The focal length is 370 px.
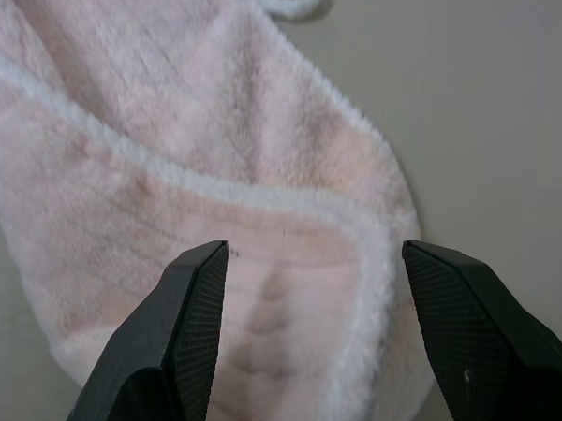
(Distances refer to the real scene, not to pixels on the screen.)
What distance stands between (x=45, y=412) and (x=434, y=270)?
11.7 centimetres

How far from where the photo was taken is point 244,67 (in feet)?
0.496

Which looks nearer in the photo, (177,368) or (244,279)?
(177,368)

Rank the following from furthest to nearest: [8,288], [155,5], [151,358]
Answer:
[155,5] > [8,288] > [151,358]

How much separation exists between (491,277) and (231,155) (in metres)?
0.092

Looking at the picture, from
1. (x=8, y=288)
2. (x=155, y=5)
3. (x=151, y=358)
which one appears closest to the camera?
(x=151, y=358)

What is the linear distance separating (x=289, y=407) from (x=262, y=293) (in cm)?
3.4

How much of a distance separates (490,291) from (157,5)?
0.168 meters

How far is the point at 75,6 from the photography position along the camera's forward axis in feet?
0.512

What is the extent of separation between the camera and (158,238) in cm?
12.4

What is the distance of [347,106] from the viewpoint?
0.146 meters

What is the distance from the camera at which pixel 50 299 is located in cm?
11.4

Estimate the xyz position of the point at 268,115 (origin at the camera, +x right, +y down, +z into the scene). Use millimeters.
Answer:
(-5, -37, 144)

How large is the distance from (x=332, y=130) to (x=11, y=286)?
122mm

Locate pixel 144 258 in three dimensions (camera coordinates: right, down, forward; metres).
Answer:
(-0.045, 0.016, 0.121)

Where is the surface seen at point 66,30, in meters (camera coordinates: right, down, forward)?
(-0.088, -0.075, 0.151)

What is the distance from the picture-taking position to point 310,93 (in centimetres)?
14.6

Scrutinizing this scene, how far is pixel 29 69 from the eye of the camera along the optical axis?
0.452 feet

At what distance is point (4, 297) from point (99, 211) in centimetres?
4.0

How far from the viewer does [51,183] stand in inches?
4.82

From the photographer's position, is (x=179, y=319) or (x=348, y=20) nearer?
(x=179, y=319)

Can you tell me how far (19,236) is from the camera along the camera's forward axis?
120 mm

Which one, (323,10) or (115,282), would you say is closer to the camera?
(115,282)
